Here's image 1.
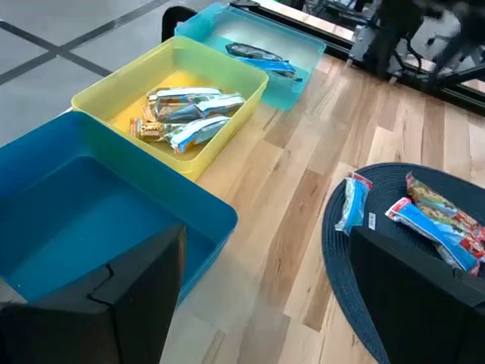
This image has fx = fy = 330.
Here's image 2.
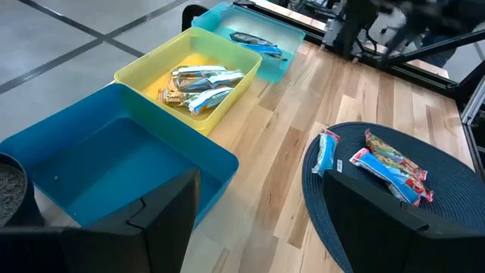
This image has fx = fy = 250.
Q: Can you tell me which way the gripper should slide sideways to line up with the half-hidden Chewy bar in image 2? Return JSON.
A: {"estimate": "right"}
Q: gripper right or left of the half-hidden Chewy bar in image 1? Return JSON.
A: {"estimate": "left"}
